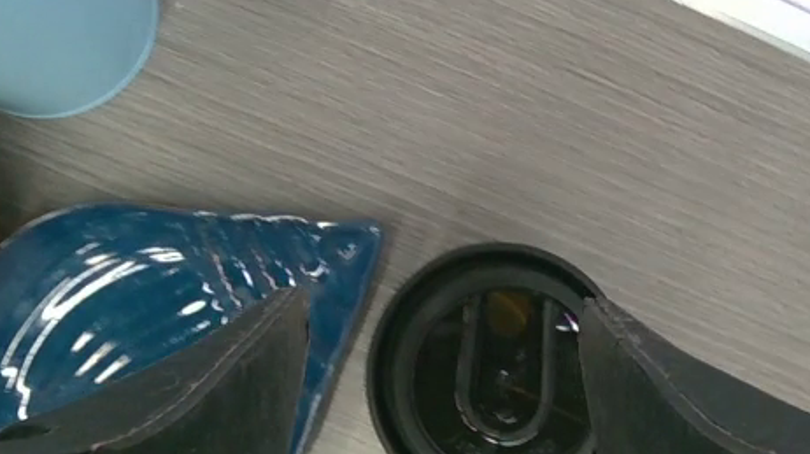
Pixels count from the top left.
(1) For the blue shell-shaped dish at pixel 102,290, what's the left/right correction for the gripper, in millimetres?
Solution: left by 153
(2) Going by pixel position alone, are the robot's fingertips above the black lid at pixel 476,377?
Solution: yes
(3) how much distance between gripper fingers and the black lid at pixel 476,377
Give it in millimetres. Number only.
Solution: 73
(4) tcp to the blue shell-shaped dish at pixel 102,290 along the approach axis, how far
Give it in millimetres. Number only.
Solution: 90
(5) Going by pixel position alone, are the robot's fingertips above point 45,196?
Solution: no
